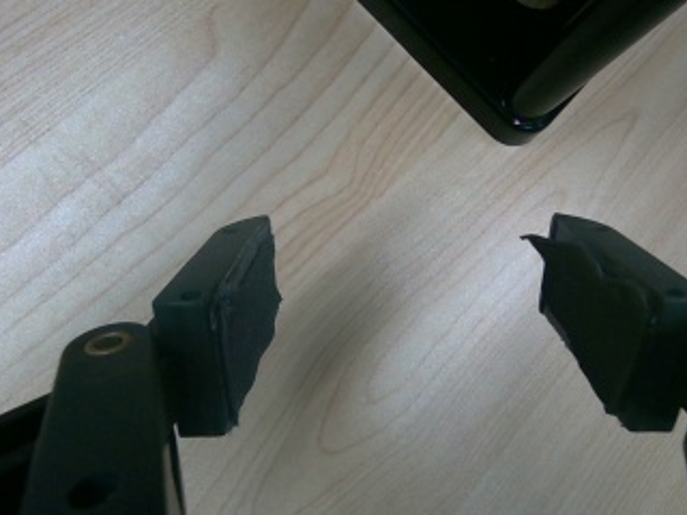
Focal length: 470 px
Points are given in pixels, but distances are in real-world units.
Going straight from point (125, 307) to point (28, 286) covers 2.8 cm.
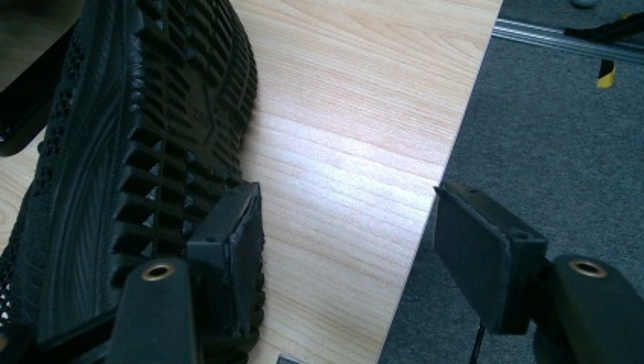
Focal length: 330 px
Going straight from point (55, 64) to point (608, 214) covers 104.2 cm.
